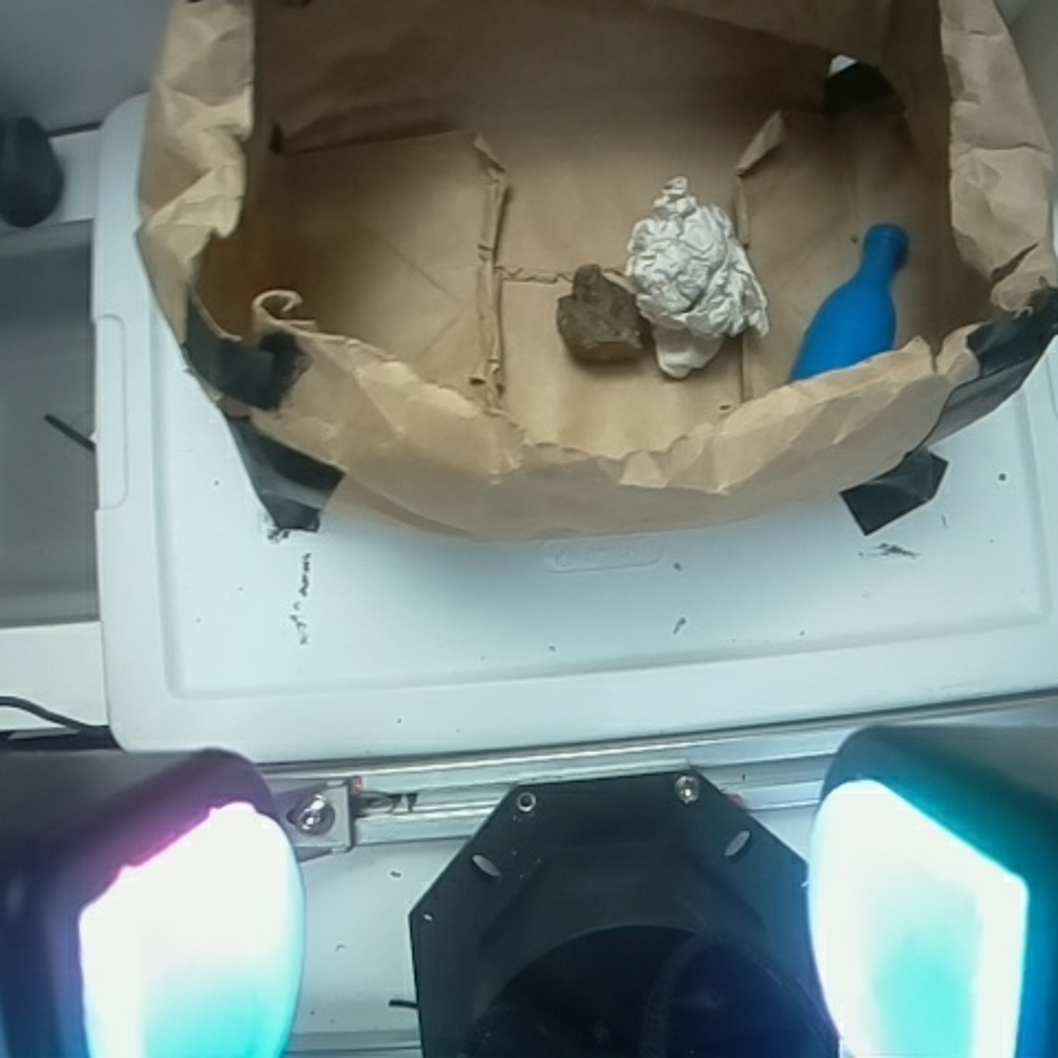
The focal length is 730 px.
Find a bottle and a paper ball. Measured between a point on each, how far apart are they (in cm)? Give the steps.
Bottle: at (856, 309), depth ≈ 27.2 cm
Paper ball: at (695, 278), depth ≈ 25.4 cm
Offset across the image ≈ 6.6 cm
Depth offset = 27.2 - 25.4 = 1.8 cm
Straight-line distance = √(offset across the image² + depth offset²) = √(6.6² + 1.8²) = 6.8 cm
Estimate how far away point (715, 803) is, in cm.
25.7
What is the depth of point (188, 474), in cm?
30.1
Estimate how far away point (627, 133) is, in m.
0.304
